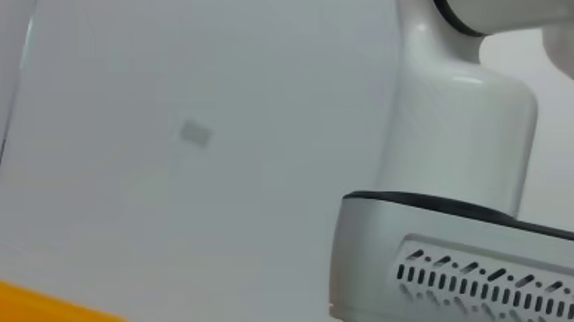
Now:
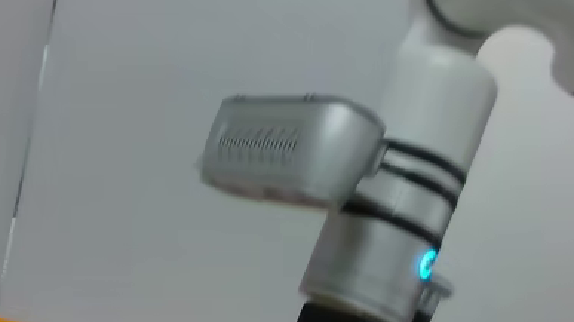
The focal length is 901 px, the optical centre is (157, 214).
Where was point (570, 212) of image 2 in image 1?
[554, 205]
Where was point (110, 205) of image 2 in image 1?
[93, 170]
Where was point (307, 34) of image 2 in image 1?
[300, 4]
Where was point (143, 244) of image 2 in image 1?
[125, 210]
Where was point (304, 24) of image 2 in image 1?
out of view
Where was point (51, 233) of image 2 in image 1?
[32, 196]
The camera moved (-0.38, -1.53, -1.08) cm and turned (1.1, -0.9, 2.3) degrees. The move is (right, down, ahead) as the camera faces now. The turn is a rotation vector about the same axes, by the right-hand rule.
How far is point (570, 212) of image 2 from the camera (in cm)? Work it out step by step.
In image 1: (554, 205)
Lens distortion: small
Without the rotation = (554, 205) rotated by (-1.1, 0.9, -2.3) degrees = (571, 206)
Shift in y = 206 - 212 = -6 px, too small to triangulate
Depth ~ 279.4 cm
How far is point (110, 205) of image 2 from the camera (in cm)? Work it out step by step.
In image 1: (93, 170)
Lens distortion: small
Without the rotation = (93, 170) rotated by (-1.1, 0.9, -2.3) degrees = (106, 190)
Shift in y = 190 - 205 = -15 px
Pixels from centre = 190 - 214 = -24 px
Depth = (focal length * move down - pixels from centre * move ahead) / shift = (901 * (-1.53) - (-24) * (-1.08)) / (-15) = (-1378.53 - 25.92) / (-15) = -1404.45 / (-15) = 93.6 cm
